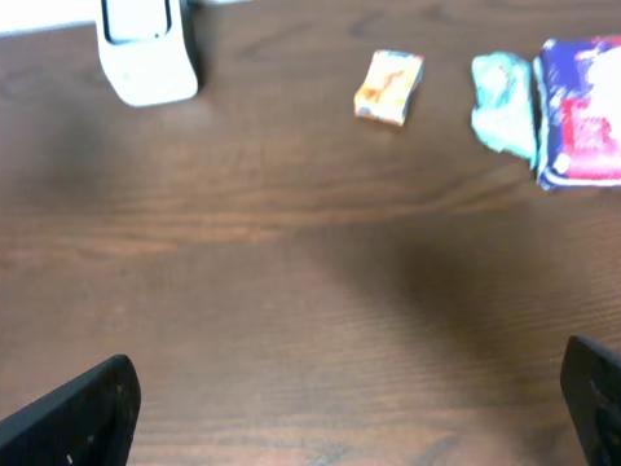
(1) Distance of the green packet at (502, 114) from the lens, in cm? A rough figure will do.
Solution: ~38 cm
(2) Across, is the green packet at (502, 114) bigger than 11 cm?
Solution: No
